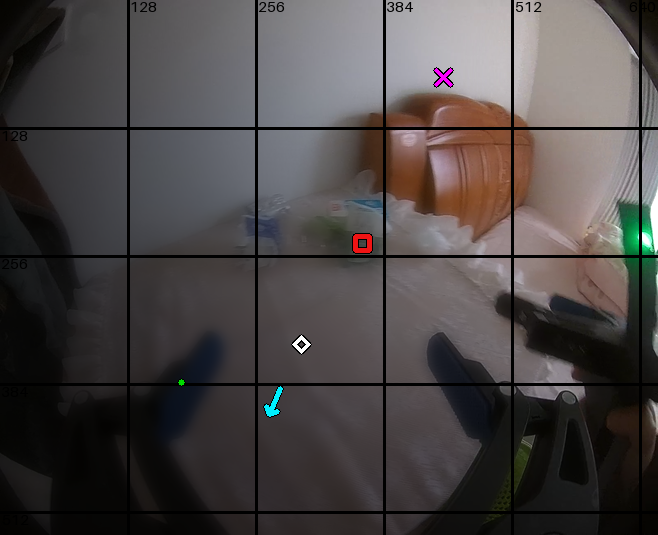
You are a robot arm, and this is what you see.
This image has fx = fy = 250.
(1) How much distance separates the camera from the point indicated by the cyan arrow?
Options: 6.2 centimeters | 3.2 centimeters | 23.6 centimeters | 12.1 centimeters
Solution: 23.6 centimeters
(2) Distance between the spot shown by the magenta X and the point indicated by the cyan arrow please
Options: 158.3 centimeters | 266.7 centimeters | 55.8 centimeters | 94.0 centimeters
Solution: 94.0 centimeters
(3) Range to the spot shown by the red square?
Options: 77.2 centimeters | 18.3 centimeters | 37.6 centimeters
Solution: 37.6 centimeters
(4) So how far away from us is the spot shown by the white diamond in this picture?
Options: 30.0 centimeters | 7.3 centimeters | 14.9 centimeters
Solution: 30.0 centimeters
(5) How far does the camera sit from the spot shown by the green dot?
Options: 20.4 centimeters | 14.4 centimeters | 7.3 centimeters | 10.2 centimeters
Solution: 7.3 centimeters
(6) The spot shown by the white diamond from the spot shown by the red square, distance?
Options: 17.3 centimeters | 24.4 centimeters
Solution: 17.3 centimeters
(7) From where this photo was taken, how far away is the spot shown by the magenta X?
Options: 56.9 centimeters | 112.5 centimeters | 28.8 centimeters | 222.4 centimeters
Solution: 56.9 centimeters
